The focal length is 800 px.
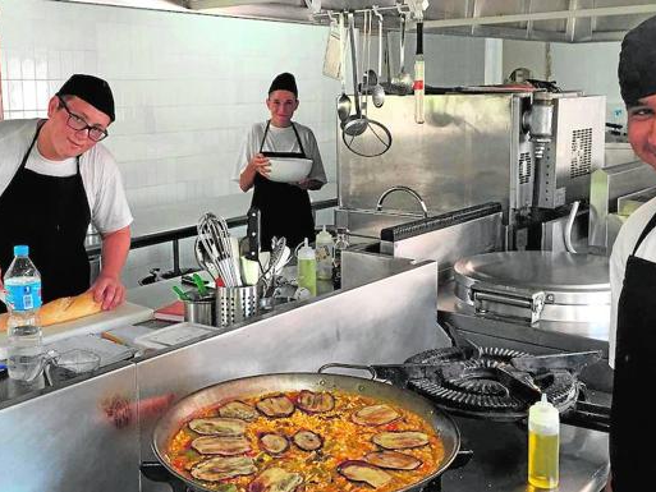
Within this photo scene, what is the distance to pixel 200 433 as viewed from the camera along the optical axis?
1625mm

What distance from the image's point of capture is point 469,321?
2665mm

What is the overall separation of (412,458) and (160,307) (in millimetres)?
1545

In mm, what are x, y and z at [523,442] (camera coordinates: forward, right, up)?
(1910, 473, -476)

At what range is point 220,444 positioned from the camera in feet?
5.25

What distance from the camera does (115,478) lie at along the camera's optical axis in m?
1.64

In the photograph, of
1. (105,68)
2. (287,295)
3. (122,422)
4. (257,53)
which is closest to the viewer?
(122,422)

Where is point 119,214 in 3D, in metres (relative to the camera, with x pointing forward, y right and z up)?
(3.34, -0.87, 0.13)

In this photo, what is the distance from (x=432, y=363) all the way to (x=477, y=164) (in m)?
1.76

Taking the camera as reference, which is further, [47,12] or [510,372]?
[47,12]

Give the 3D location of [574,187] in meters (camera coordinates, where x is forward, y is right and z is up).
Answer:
(3.74, 1.17, 0.28)

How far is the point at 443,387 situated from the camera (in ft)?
6.45

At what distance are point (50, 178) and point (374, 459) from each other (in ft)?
6.85

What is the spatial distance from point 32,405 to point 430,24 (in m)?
3.58

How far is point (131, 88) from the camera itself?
5.17 metres

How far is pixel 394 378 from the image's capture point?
6.61 feet

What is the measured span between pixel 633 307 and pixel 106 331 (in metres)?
1.65

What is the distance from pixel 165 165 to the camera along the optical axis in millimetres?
5433

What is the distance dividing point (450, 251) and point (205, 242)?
1.16 m

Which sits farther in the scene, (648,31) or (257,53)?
(257,53)

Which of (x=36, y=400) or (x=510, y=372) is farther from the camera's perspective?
(x=510, y=372)

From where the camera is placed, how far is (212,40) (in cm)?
563

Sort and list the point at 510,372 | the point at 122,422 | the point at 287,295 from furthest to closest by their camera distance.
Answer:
the point at 287,295, the point at 510,372, the point at 122,422
